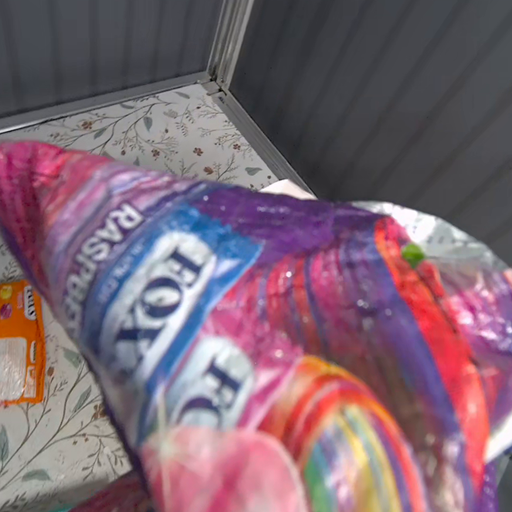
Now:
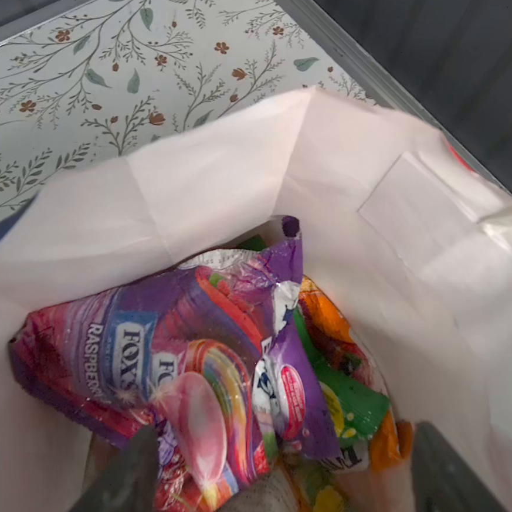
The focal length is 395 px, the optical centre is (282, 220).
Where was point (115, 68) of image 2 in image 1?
[123, 153]
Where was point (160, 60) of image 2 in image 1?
[155, 153]
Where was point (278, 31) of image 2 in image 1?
[237, 147]
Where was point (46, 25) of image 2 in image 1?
[75, 116]
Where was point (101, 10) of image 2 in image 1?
[115, 112]
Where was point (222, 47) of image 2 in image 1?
[198, 151]
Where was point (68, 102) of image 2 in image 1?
hidden
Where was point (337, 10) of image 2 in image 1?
[275, 138]
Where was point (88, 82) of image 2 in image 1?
hidden
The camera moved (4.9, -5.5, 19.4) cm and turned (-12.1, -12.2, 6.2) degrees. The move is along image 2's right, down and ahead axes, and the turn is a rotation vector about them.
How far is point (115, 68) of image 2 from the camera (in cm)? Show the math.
Match in image 1: (123, 153)
Lens distortion: small, but non-square pixels can throw off triangulation
Depth ≈ 42.8 cm
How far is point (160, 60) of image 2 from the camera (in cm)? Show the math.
Match in image 1: (155, 153)
Lens distortion: small, but non-square pixels can throw off triangulation
Depth ≈ 43.9 cm
